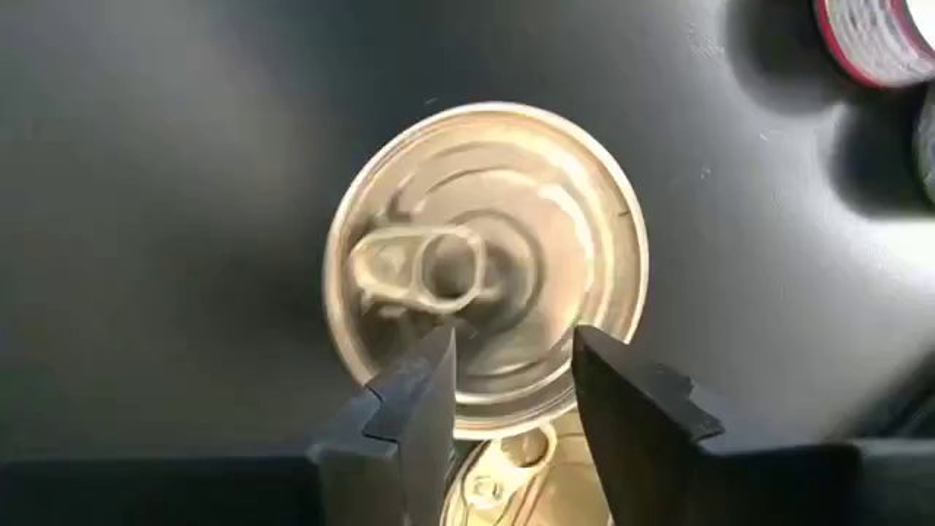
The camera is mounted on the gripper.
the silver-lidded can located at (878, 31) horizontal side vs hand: right
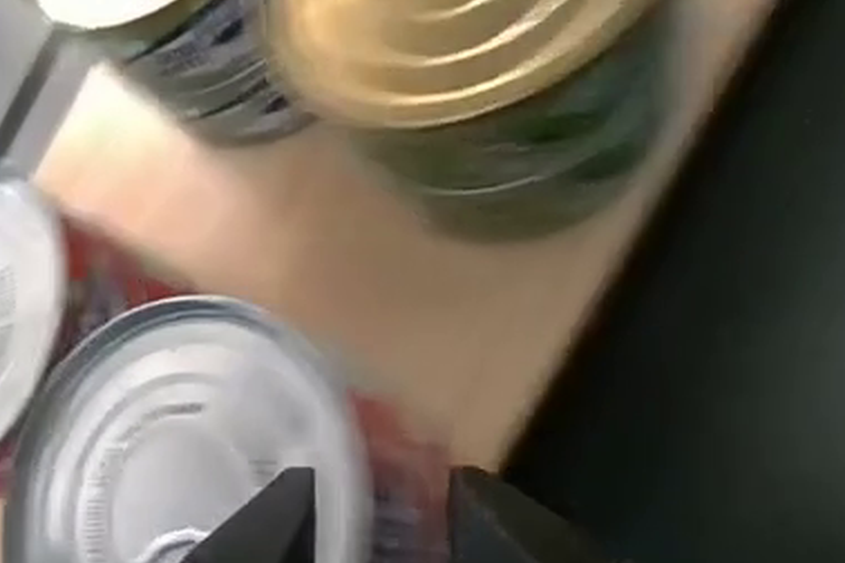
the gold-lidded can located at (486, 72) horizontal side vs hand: right
